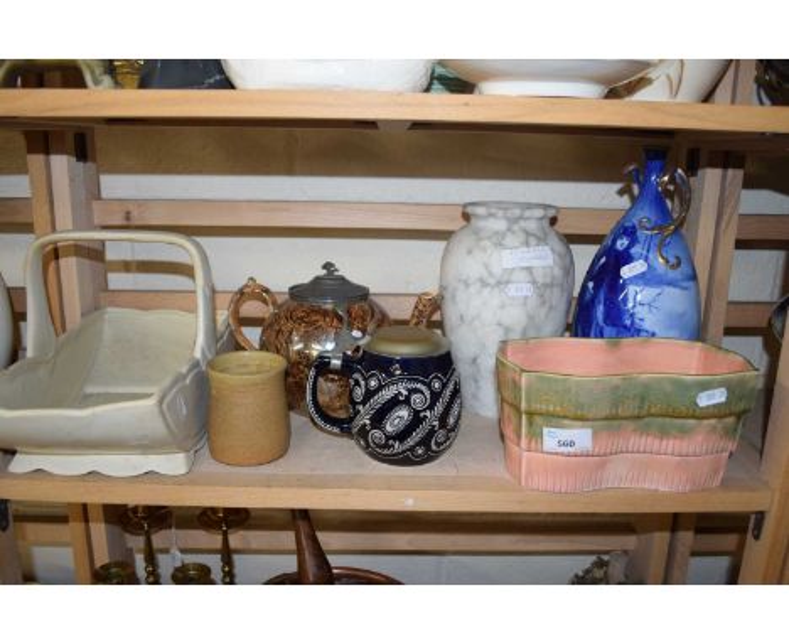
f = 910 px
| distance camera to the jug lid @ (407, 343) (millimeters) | 899 |
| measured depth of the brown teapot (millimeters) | 983 |
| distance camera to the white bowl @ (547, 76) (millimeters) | 840 |
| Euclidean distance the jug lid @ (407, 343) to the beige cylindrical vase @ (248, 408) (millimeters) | 169 |
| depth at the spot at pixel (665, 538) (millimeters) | 1243 |
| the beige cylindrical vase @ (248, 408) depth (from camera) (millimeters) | 901 |
